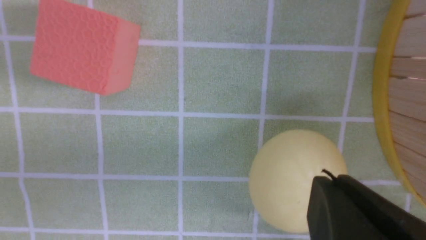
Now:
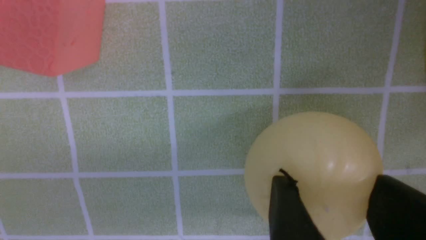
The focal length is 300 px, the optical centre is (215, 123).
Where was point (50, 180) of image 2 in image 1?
[78, 180]
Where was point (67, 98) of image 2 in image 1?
[101, 115]
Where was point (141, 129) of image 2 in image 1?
[156, 141]
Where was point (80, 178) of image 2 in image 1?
[103, 179]
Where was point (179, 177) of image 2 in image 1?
[183, 181]
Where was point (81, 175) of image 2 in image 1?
[104, 177]
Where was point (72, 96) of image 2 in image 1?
[105, 113]
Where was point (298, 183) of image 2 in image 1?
moved
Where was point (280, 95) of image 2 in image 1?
[265, 119]
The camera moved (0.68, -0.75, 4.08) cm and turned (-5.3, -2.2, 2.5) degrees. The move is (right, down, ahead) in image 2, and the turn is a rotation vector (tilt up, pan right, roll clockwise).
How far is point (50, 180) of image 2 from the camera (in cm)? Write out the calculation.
In image 1: (78, 180)
Lens distortion: small
Without the rotation = (78, 180) rotated by (5.3, 2.2, -2.5) degrees = (95, 156)
Disparity in x = 95 - 50 = 45 px
Pixels from centre = 95 - 215 = -120 px
Depth = (focal length × move right - pixels from centre × move ahead) / disparity = (300 × 0.68 - (-120) × 4.08) / 45 = (204 - (-489.6)) / 45 = 693.6 / 45 = 15.4 cm
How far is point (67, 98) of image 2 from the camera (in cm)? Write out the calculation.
In image 1: (101, 115)
Lens distortion: small
Without the rotation = (101, 115) rotated by (5.3, 2.2, -2.5) degrees = (113, 92)
Disparity in x = 113 - 67 = 46 px
Pixels from centre = 113 - 215 = -102 px
Depth = (focal length × move right - pixels from centre × move ahead) / disparity = (300 × 0.68 - (-102) × 4.08) / 46 = (204 - (-416.16)) / 46 = 620.16 / 46 = 13.5 cm
